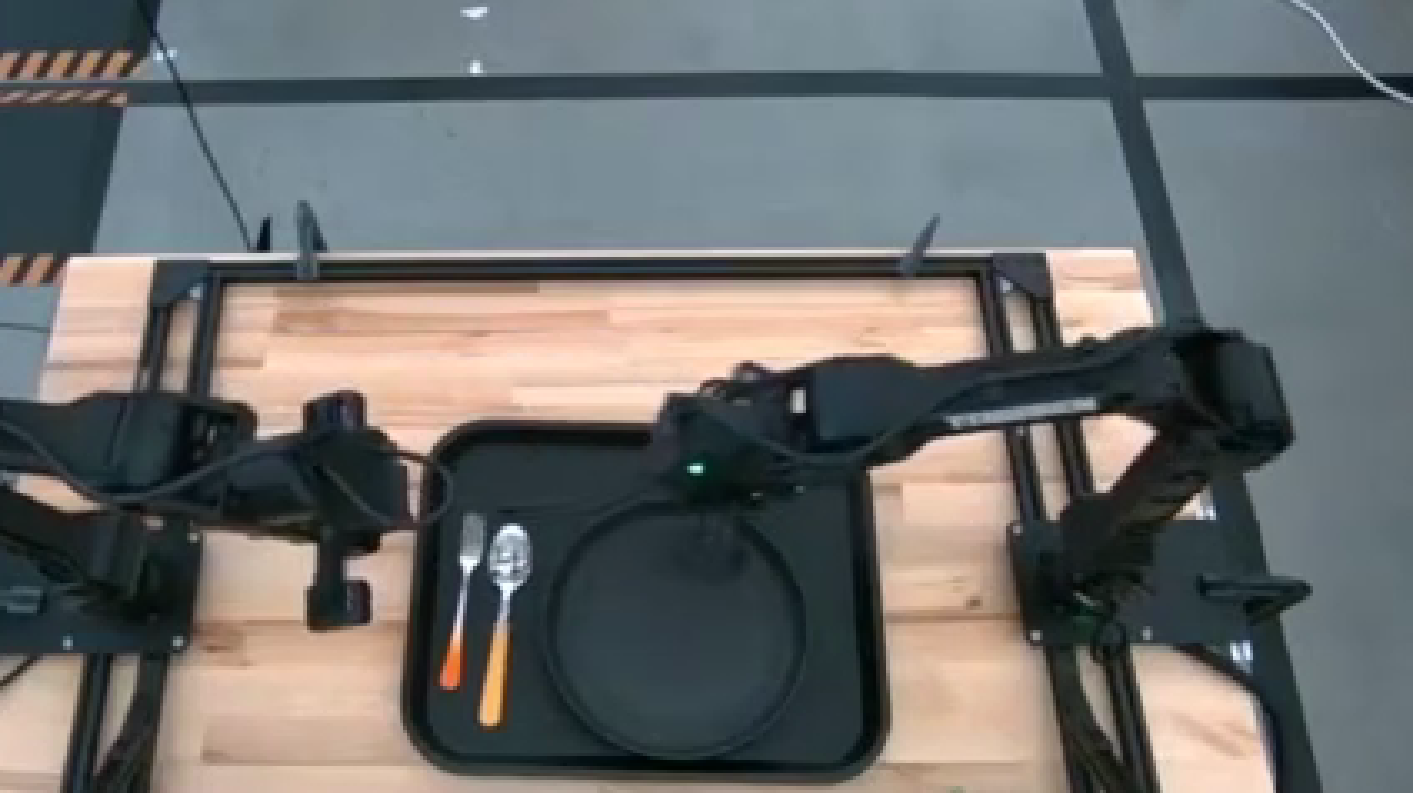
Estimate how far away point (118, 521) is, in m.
0.908
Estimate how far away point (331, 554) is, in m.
0.796
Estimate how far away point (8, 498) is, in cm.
83.5
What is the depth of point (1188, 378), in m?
0.701
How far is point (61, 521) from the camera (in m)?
0.875
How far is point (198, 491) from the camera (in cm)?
67.4
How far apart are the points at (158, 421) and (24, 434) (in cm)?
8.2
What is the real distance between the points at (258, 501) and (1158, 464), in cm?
63.5
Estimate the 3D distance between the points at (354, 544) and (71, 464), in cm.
21.0
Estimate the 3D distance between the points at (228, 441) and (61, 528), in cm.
28.2
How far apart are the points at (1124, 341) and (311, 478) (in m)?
0.518
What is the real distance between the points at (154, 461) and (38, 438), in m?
0.076
